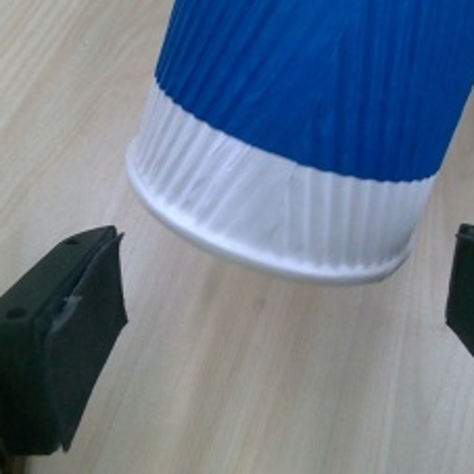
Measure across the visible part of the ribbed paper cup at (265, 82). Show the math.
True span ≈ 6.1 cm
Edge pixels: (164, 51), (449, 139)
Span in the image = sqrt((449 - 164)^2 + (139 - 51)^2) = 298 px
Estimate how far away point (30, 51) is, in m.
0.231
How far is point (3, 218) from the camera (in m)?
0.198
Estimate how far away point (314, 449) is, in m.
0.178
